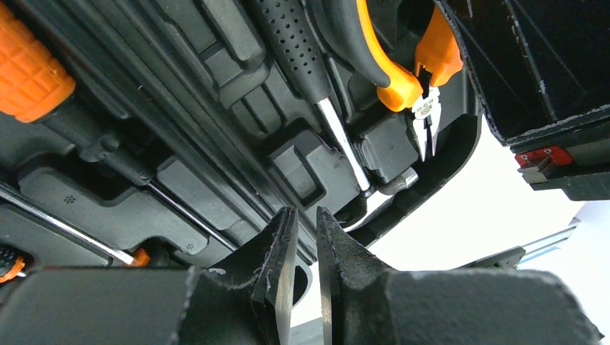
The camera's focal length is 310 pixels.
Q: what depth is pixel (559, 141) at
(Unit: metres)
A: 0.101
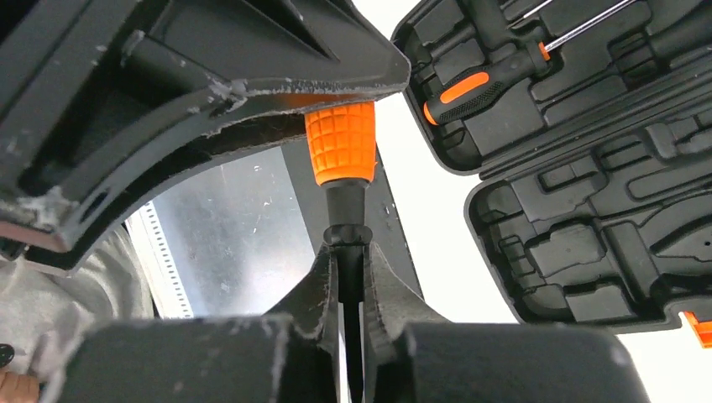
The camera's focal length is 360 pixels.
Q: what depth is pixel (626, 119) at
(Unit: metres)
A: 0.240
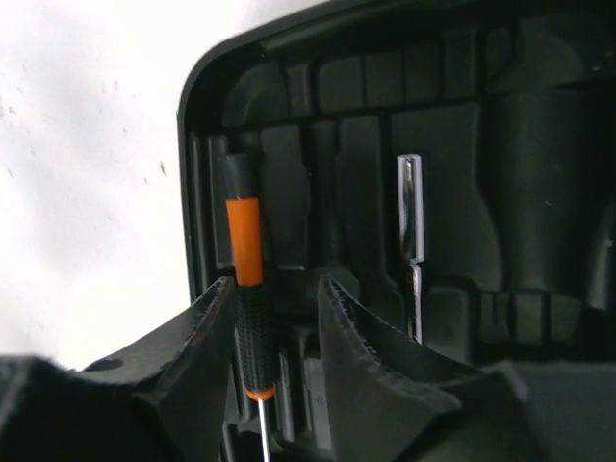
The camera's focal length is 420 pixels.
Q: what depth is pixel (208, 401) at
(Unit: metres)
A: 0.090
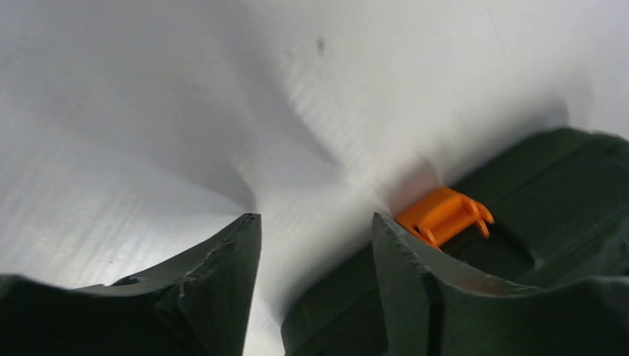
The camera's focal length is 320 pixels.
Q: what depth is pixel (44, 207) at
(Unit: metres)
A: 0.127
